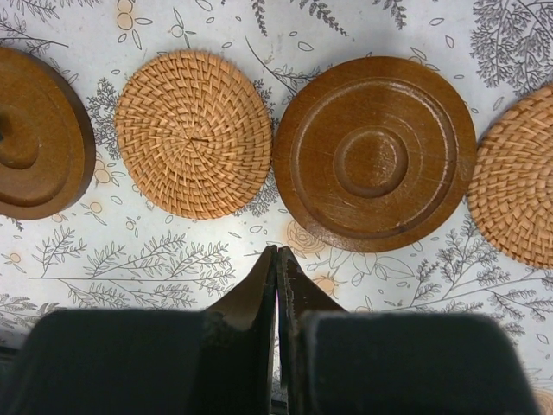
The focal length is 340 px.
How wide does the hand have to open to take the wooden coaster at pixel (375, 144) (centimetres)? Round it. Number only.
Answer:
11
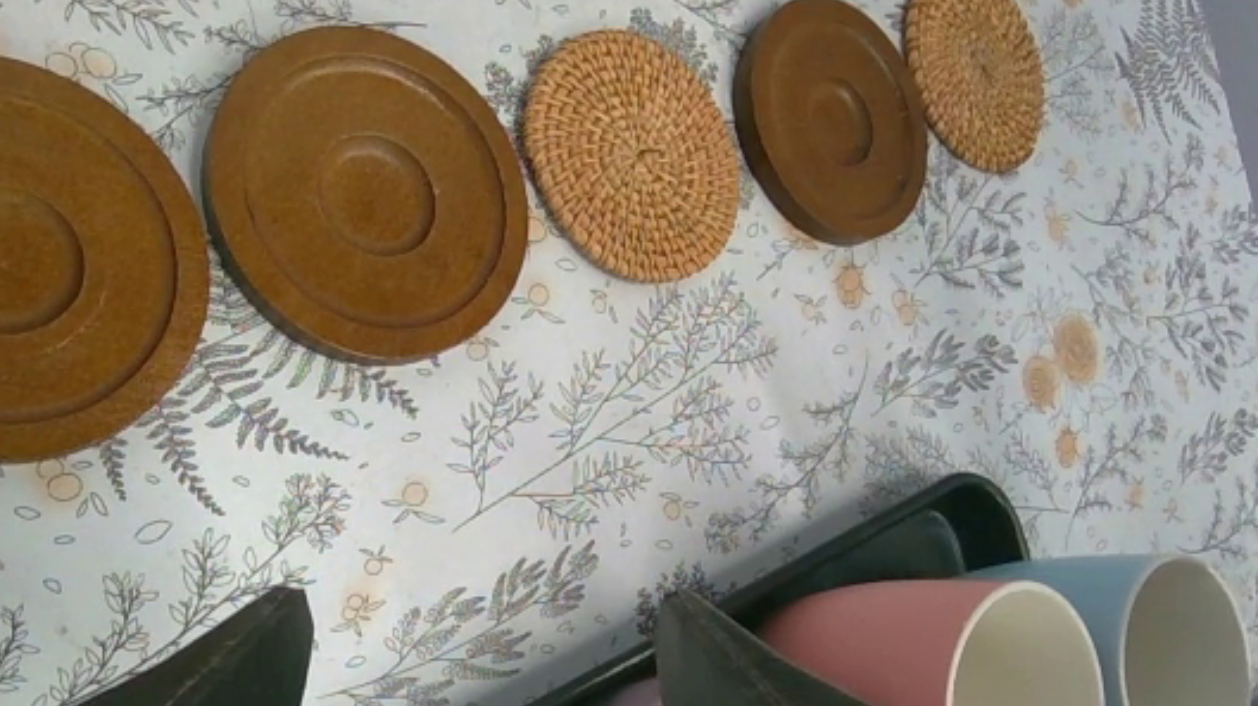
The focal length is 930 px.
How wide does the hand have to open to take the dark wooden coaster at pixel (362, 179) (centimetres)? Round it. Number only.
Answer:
11
